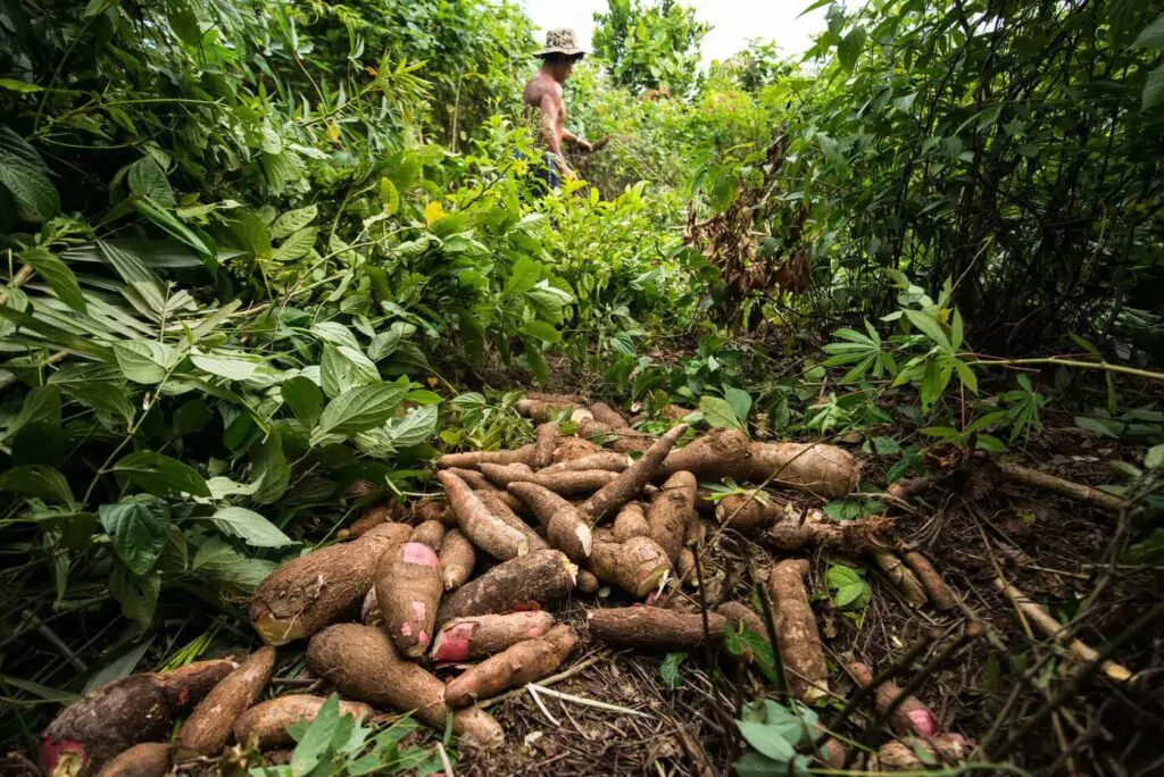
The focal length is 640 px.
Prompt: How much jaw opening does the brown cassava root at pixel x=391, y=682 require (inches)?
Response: 3.4 in

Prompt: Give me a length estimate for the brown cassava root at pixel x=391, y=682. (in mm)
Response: 363 mm

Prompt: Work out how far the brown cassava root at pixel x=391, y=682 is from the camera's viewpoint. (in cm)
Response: 106.2 cm

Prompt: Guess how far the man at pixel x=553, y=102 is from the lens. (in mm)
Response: 3572 mm

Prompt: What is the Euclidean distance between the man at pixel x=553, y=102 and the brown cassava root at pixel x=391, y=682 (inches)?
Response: 128.7 in

